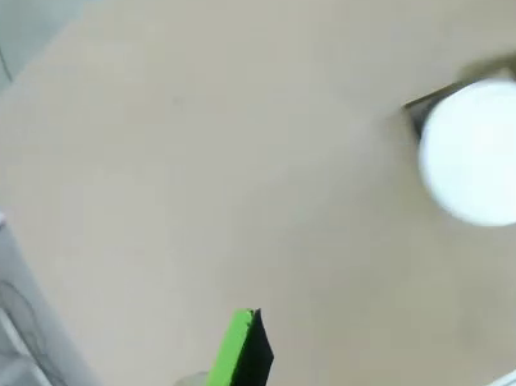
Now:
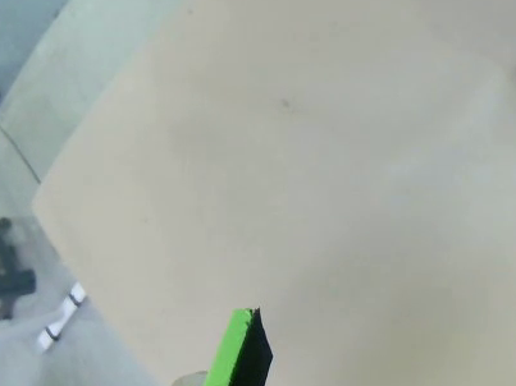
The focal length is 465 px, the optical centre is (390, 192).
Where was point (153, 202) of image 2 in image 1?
[65, 160]
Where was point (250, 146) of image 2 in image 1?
[147, 131]
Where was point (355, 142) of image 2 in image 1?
[233, 150]
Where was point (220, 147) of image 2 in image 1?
[124, 126]
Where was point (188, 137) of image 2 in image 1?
[100, 110]
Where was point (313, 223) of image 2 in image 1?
[186, 211]
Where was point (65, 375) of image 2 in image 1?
[1, 262]
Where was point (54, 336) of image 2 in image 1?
out of view
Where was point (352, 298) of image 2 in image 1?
[209, 282]
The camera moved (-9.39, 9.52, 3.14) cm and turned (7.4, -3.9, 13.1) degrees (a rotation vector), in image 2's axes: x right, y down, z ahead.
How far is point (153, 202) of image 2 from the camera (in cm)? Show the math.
In image 1: (65, 160)
Lens distortion: too large to triangulate
Depth ≈ 44.2 cm
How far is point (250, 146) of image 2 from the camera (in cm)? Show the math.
In image 1: (147, 131)
Lens distortion: too large to triangulate
Depth ≈ 43.4 cm
